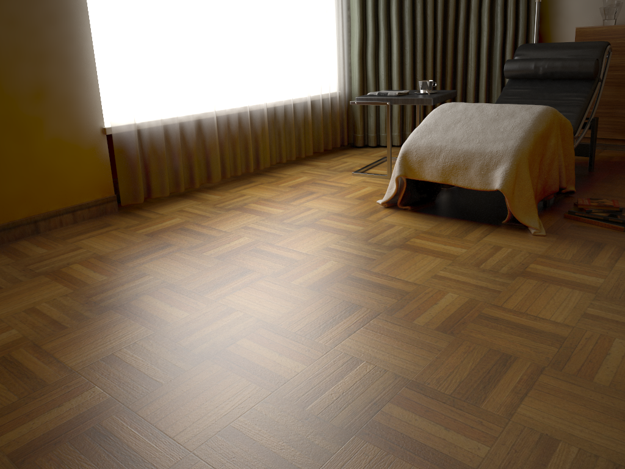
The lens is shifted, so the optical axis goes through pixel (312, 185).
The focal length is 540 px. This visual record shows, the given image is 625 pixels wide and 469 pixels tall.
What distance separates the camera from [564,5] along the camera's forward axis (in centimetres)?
441

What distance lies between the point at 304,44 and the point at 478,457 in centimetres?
324

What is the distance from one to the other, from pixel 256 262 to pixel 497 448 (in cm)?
127

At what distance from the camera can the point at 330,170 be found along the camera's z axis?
380 centimetres

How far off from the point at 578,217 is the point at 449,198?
0.67 metres

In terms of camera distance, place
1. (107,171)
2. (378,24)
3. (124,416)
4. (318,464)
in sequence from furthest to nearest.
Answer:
(378,24) → (107,171) → (124,416) → (318,464)

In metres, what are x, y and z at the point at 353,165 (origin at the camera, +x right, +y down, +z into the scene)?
(0.29, -0.15, 3.92)

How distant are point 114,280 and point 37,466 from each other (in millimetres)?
990

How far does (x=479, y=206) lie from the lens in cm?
284

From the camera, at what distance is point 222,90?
11.1 feet

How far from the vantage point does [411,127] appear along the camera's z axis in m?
4.46

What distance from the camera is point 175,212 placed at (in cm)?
296

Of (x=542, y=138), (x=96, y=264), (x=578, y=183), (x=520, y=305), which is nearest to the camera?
(x=520, y=305)

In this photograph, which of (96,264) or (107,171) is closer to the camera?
(96,264)

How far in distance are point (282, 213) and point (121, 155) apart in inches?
36.7

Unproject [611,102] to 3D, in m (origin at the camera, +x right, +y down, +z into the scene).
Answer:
(2.19, -0.61, 3.95)

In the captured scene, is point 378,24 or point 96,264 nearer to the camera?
point 96,264

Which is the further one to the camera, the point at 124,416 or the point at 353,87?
the point at 353,87

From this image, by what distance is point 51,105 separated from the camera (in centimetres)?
269

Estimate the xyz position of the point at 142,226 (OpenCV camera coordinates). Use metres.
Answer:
(-0.87, 0.21, 2.76)

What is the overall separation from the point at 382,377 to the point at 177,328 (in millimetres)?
688

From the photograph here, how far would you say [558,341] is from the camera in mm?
1562

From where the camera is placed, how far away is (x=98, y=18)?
273cm
